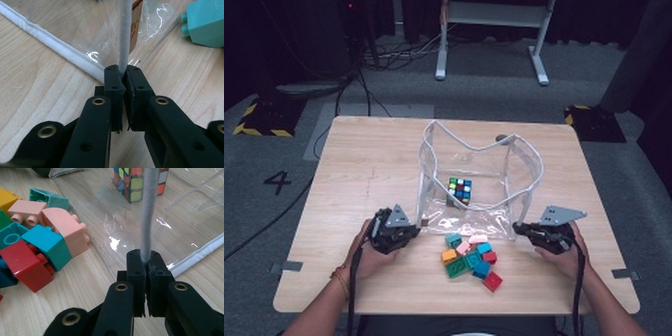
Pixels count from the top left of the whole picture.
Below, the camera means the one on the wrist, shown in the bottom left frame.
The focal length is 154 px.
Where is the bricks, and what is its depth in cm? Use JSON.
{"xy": [25, 247], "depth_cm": 12.6}
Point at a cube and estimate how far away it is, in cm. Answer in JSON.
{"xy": [135, 182], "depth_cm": 19.2}
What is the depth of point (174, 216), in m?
0.205
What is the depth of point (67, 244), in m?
0.143
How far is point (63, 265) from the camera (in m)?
0.151
